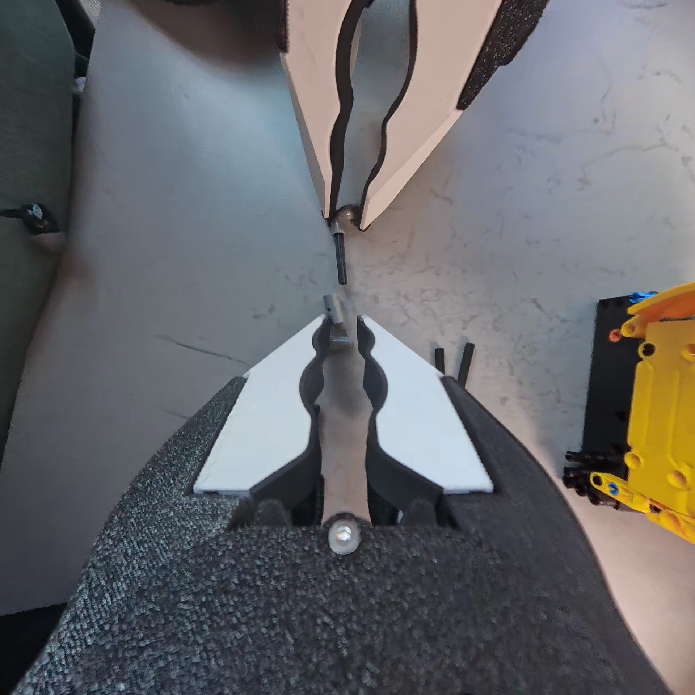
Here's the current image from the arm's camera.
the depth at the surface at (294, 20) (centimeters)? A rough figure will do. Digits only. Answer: 10
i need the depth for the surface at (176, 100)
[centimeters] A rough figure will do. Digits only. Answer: 16
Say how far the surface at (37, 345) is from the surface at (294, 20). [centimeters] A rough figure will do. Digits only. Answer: 19
